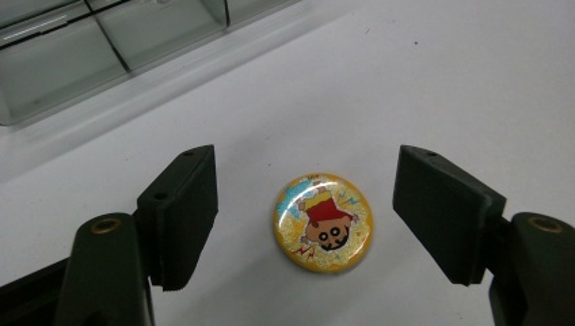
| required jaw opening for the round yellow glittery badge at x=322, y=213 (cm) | 4.2 |
